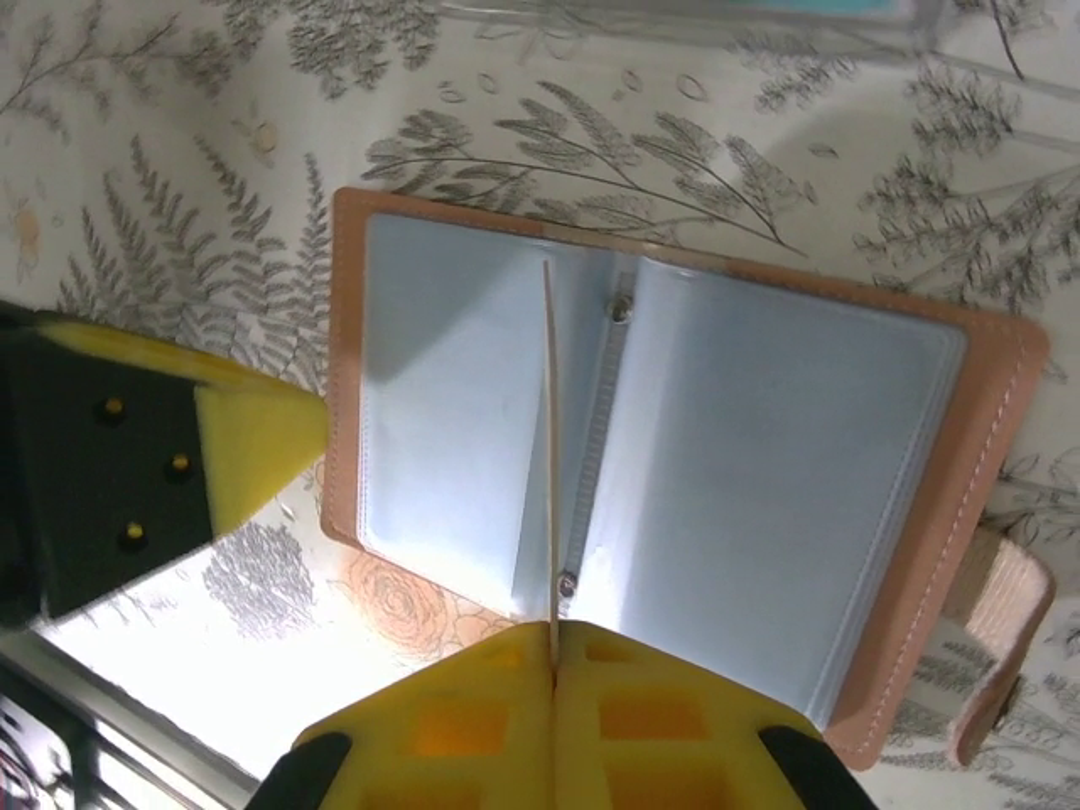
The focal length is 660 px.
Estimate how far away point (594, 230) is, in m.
0.15
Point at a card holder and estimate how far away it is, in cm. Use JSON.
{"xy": [770, 422], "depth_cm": 13.9}
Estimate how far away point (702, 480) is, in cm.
14.6
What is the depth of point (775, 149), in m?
0.13
